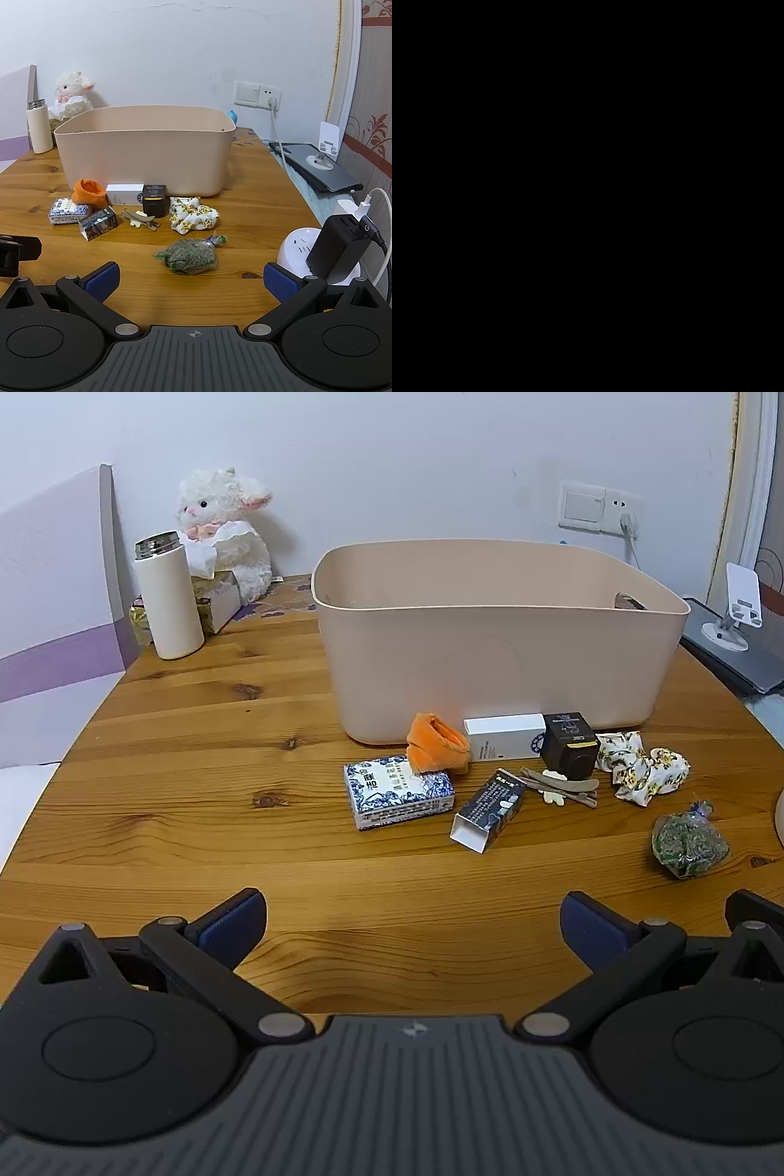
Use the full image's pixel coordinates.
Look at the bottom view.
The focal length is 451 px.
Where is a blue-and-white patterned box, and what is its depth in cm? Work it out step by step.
Location: (397, 791)
Opposite edges: (350, 799), (448, 778)
Size in the image = √((448 - 350)² + (799 - 778)²) = 100 px
Physical size ≈ 6.5 cm
Depth = focal length · physical size / size in the image = 451 · 6.5 / 100 = 29.3 cm
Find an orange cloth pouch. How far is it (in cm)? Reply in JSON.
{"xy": [437, 742], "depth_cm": 27.8}
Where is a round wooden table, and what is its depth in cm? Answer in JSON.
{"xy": [185, 778], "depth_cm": 32.8}
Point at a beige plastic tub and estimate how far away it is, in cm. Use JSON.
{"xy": [500, 634], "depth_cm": 27.6}
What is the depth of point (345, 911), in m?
0.245
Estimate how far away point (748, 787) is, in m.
0.316
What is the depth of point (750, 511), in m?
0.620
